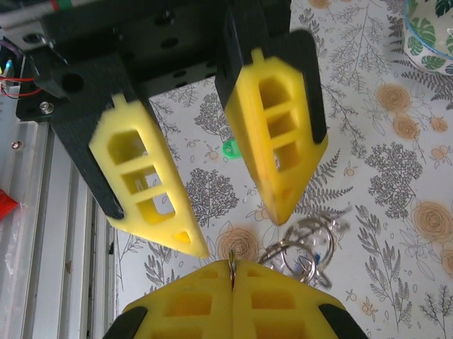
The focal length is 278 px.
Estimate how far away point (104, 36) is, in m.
0.08
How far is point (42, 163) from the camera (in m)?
0.28
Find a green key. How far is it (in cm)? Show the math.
Location: (230, 148)
Edge pixels: (226, 140), (234, 159)
Apparent size = sqrt((234 - 226)^2 + (159 - 140)^2) = 21 px
Real size ≈ 2.2 cm
Depth = focal length * real size / apparent size = 278 * 2.2 / 21 = 29.1 cm
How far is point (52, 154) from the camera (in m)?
0.29
